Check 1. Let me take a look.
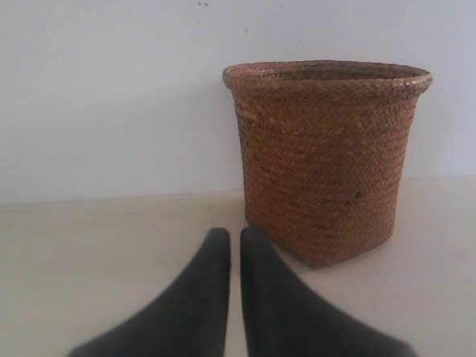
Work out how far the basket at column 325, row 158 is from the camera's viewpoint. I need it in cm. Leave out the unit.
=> 45.3
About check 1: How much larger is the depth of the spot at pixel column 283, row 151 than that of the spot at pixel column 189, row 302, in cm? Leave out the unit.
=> 40.0
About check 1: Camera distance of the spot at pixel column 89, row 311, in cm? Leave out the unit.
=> 44.7
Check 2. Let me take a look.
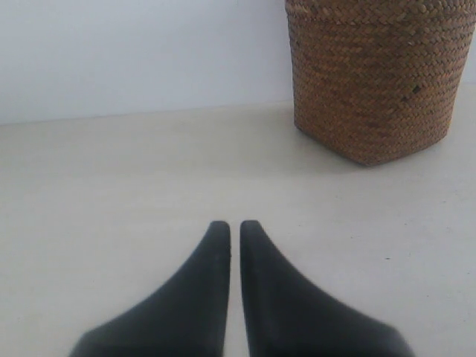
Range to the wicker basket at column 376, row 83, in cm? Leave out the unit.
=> 42.4
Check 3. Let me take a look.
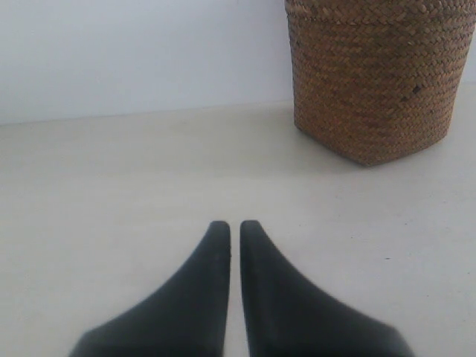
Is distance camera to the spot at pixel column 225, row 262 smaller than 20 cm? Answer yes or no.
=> yes
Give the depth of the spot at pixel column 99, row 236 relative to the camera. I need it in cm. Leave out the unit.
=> 40.9
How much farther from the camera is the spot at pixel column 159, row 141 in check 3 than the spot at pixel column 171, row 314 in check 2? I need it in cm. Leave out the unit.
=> 53.4
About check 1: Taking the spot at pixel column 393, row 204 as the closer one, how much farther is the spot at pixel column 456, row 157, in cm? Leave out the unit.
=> 23.1
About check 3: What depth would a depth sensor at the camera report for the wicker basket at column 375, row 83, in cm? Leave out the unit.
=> 42.4
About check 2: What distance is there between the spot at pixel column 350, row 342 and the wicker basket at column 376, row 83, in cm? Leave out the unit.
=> 41.8
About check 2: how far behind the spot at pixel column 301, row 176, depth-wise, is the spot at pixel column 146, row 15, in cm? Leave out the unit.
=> 11.4
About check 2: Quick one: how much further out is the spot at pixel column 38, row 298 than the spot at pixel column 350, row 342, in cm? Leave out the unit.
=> 29.4
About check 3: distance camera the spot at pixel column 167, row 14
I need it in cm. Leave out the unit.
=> 59.6
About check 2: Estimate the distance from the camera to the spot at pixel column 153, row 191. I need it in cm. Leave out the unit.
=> 47.9
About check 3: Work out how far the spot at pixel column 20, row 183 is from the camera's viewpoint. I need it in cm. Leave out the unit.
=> 51.8
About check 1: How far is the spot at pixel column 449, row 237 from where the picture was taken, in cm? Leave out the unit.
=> 58.7
